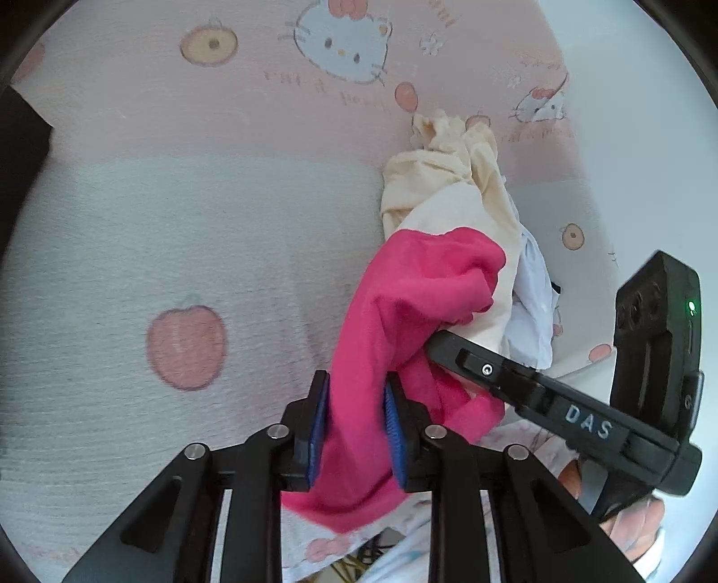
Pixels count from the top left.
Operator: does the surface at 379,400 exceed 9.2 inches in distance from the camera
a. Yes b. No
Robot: b.
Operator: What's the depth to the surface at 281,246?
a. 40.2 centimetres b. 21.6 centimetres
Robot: b.
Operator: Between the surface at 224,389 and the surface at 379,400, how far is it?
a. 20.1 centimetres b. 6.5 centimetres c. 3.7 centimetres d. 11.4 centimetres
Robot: d.
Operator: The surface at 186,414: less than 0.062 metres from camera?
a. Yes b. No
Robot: b.
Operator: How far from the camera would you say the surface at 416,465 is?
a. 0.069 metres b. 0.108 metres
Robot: a.
